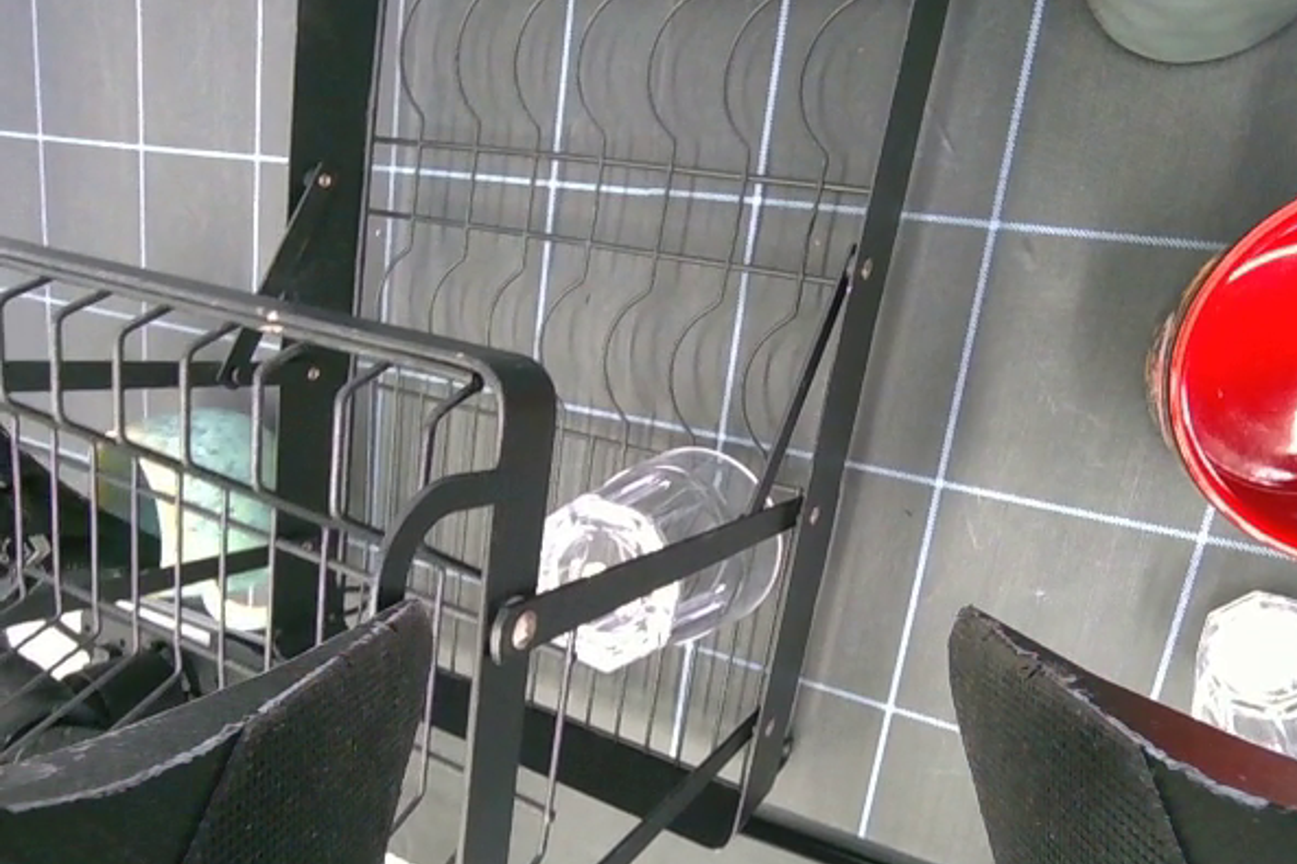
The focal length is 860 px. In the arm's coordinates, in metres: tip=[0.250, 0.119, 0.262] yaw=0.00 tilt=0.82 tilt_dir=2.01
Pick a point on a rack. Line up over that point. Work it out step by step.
Rack: at (504, 189)
Spot straight below the gripper: (935, 480)
Gap right in the image ≈ -0.221 m
Gap up in the image ≈ 0.139 m
Image right, in the arm's axes = (cos(yaw), sin(yaw)) = (cos(0.00), sin(0.00)) = (1.000, 0.000)
Image up, in the arm's axes = (-sin(yaw), cos(yaw)) = (0.000, 1.000)
Move = gap right × image right + gap up × image up = -0.221 × (1.000, 0.000) + 0.139 × (0.000, 1.000) = (-0.221, 0.139) m
New position = tip + move = (0.250, 0.119) + (-0.221, 0.139) = (0.029, 0.258) m
Length of the move = √((-0.221)² + 0.139²) = 0.261 m
Already lined up (within 0.02 m)? 0.261 ≥ 0.02, so no
